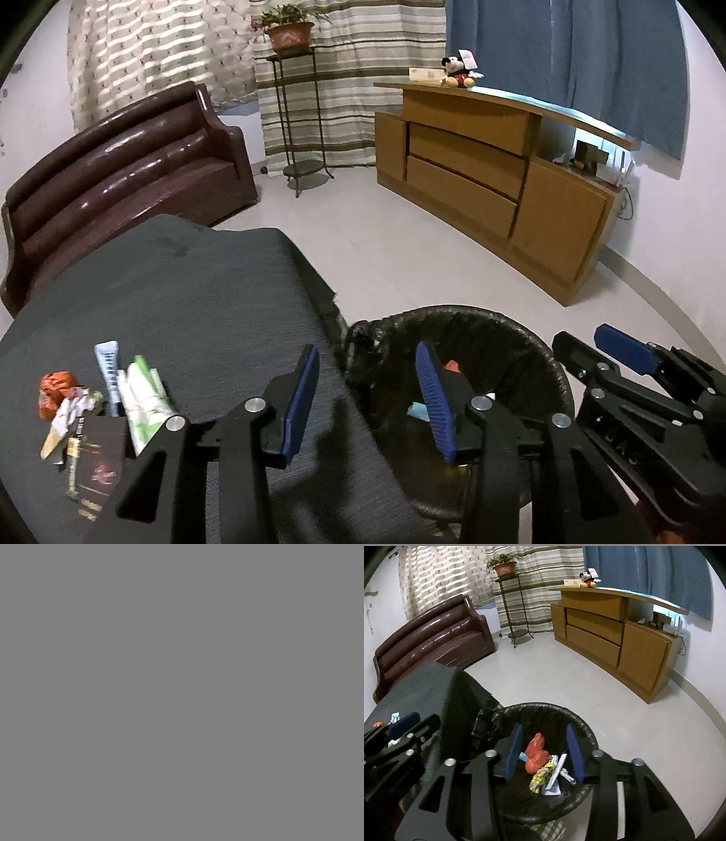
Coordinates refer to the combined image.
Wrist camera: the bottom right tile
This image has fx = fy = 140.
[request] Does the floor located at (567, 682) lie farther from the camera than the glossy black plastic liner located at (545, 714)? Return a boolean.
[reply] True
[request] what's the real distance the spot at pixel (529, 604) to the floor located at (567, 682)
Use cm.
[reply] 129.3
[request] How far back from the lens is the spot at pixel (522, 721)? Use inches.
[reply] 11.9
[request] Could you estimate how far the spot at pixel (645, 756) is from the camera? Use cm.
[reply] 54.6
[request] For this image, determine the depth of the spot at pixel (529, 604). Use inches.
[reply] 63.4
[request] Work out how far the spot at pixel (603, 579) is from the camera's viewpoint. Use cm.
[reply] 99.4
